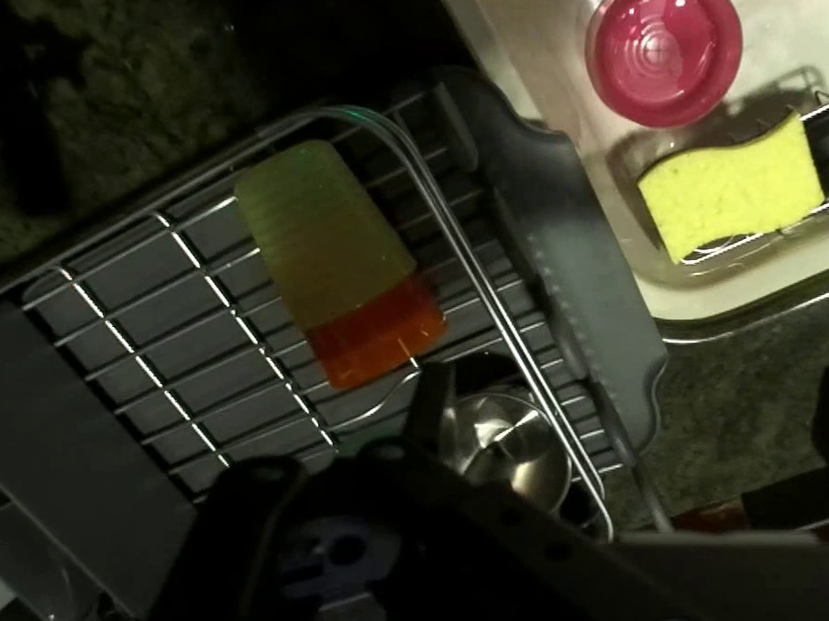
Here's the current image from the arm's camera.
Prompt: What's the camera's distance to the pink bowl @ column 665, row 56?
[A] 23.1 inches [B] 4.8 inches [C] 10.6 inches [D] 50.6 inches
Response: A

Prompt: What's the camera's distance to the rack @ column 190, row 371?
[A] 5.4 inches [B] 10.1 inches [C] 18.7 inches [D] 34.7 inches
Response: C

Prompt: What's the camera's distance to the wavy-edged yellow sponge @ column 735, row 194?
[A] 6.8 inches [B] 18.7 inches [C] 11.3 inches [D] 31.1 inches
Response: B

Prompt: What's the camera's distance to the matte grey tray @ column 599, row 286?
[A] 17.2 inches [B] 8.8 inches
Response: A

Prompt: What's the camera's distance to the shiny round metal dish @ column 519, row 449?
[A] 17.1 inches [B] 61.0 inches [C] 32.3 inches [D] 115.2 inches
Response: A

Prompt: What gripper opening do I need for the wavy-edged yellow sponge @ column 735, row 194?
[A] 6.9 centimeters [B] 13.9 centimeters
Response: A

